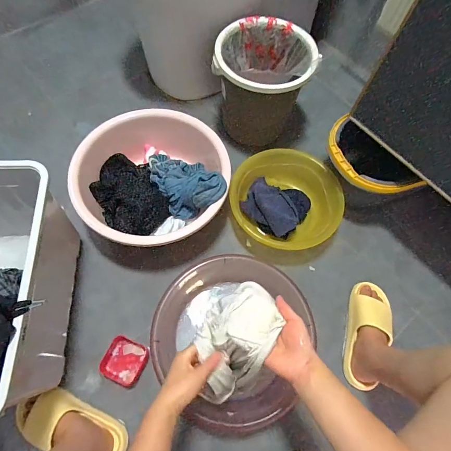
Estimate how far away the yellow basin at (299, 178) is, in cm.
85.6
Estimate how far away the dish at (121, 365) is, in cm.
72.2
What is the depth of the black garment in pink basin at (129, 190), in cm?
80.4
